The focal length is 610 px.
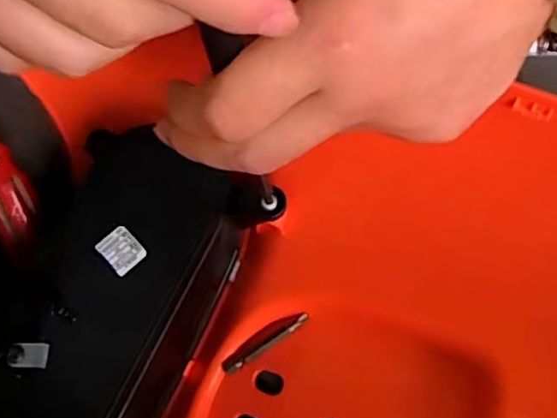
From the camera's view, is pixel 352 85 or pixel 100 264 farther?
pixel 100 264

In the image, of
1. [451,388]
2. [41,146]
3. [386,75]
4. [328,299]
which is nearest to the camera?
[386,75]

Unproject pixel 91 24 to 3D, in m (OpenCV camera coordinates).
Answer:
(-0.047, -0.046, 0.155)

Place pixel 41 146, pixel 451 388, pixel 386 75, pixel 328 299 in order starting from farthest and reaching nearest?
pixel 41 146 > pixel 328 299 > pixel 451 388 > pixel 386 75

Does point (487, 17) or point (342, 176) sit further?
point (342, 176)

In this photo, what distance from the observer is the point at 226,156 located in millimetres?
207

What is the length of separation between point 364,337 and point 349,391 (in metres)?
0.025

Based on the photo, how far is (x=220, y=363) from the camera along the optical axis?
0.308 metres

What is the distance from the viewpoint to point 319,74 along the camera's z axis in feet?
0.588

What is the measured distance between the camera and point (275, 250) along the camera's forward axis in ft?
1.000

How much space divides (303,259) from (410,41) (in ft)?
0.466

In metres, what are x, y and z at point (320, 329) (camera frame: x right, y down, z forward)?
(0.020, 0.057, 0.293)

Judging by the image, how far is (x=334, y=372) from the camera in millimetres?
285

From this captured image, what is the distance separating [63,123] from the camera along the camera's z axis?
35.4 cm

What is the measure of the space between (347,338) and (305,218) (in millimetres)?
59

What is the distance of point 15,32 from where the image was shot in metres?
0.161

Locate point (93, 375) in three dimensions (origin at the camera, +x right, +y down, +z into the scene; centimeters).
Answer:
(-7.8, 7.0, 26.0)

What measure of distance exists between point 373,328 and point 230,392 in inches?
3.13

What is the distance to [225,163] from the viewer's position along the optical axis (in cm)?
21.0

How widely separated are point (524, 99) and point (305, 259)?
124mm

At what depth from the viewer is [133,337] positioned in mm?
266

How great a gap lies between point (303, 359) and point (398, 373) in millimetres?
48

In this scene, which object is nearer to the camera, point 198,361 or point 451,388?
point 451,388
